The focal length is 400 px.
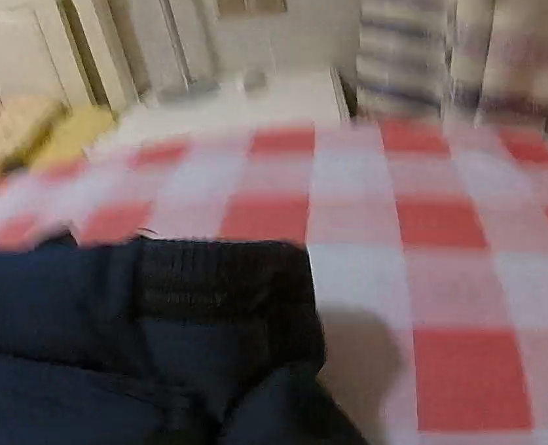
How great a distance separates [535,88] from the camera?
0.982 feet

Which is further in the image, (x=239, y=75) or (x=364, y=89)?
(x=239, y=75)

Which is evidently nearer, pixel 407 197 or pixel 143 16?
pixel 407 197

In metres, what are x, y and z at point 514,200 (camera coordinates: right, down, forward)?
(0.164, -0.023, 0.242)

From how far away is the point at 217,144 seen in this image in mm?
341

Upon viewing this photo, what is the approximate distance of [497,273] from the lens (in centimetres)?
19.4

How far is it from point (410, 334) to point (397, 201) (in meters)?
0.102

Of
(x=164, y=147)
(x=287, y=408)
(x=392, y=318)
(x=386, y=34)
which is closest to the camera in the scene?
(x=287, y=408)

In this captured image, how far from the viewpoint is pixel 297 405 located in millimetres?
112

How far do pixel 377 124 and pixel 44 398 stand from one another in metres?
0.319

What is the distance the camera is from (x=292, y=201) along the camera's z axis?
0.262 metres

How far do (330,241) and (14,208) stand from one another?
0.293 meters

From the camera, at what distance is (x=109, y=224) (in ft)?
0.892

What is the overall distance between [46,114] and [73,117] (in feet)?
0.242

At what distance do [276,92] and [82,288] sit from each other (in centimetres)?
76.5

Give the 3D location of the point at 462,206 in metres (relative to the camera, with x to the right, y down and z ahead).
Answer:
(0.121, -0.015, 0.241)

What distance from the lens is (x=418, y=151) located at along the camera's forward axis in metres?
0.298

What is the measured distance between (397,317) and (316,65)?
0.892 meters

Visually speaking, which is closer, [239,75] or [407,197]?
[407,197]

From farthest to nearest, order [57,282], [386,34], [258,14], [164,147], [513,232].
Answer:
[258,14] → [386,34] → [164,147] → [513,232] → [57,282]

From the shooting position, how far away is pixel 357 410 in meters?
0.146

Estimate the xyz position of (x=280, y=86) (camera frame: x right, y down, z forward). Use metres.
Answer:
(0.019, -0.304, 0.862)

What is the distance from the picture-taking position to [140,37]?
92.5cm
